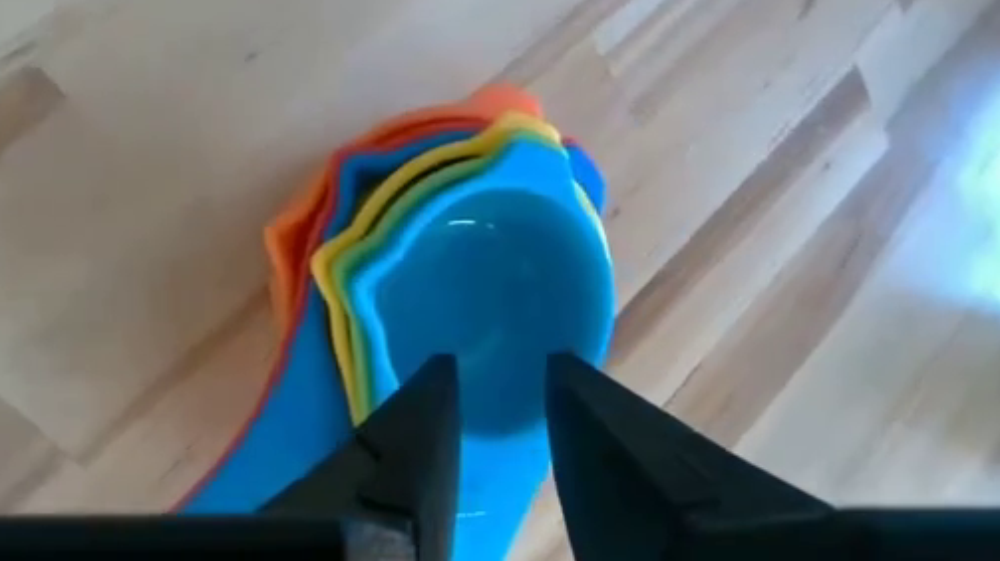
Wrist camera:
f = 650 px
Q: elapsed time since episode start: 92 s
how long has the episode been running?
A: The episode has been running for 92 s.
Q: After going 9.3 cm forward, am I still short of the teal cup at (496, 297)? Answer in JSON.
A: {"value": false}
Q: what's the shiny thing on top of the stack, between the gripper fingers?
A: It's a blue measuring cup or scoop with a handle.
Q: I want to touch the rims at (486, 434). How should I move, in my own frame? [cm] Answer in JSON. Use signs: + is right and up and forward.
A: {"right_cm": -0.2, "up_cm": -2.9, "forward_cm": 2.5}
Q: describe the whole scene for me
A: A nested stack of colorful plastic scoops sits on a light wood-plank surface, with blue, green, yellow, red and orange edges showing. Two dark gripper fingers reach in from the bottom of the view. There's a bright patch of glare on the right side.
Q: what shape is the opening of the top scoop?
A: roughly round, a bit oval
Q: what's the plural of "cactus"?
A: cacti or cactuses
